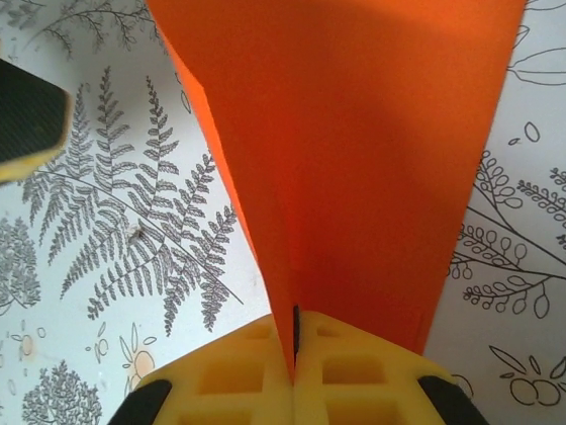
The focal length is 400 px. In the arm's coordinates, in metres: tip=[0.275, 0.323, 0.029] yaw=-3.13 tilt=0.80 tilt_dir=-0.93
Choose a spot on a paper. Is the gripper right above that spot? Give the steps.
Paper: at (347, 143)
Where the gripper would land: (323, 322)
Gap right in the image ≈ 0.011 m
Gap up in the image ≈ 0.047 m
Image right, in the arm's axes = (cos(yaw), sin(yaw)) = (cos(-3.13), sin(-3.13)) = (-1.000, -0.012)
Image up, in the arm's axes = (-sin(yaw), cos(yaw)) = (0.012, -1.000)
Move = gap right * image right + gap up * image up = 0.011 * (-1.000, -0.012) + 0.047 * (0.012, -1.000) = (-0.010, -0.047) m
New position = tip + move = (0.275, 0.323) + (-0.010, -0.047) = (0.265, 0.276) m
Distance to move = sqrt((-0.010)^2 + (-0.047)^2) = 0.048 m
Lined up (within 0.02 m)? 0.048 >= 0.02, so no
